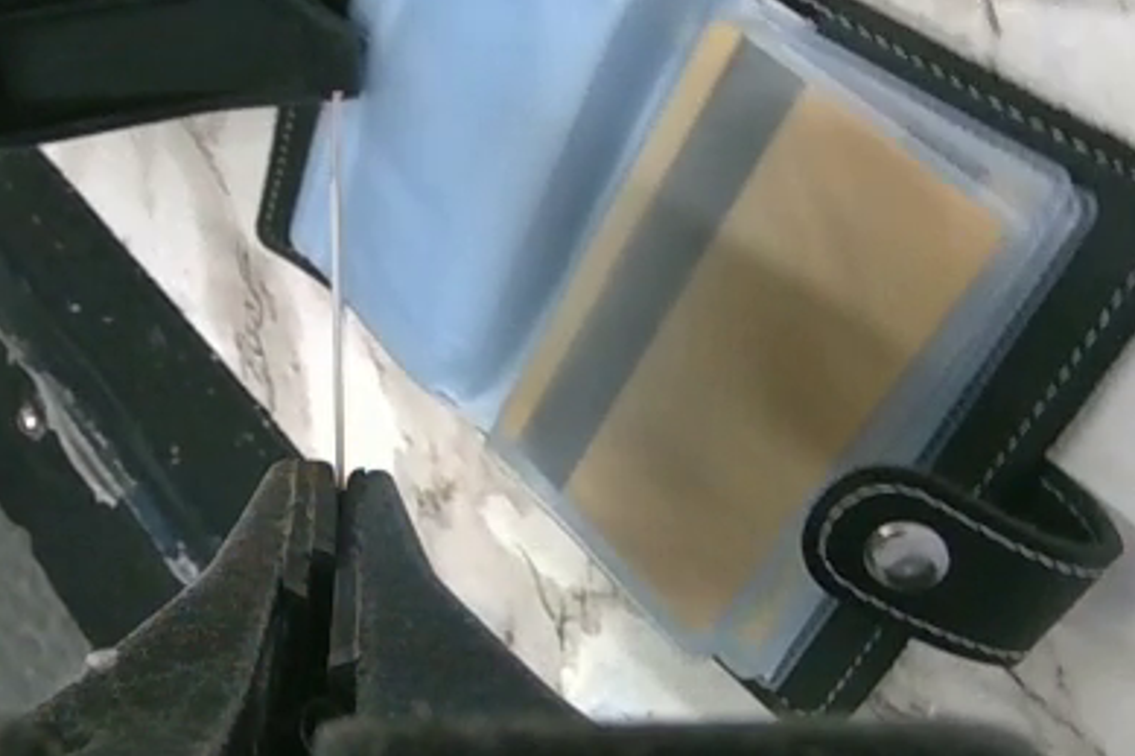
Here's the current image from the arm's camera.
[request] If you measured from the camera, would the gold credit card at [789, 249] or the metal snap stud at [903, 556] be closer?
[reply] The metal snap stud.
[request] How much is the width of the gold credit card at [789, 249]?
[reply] 54 millimetres.
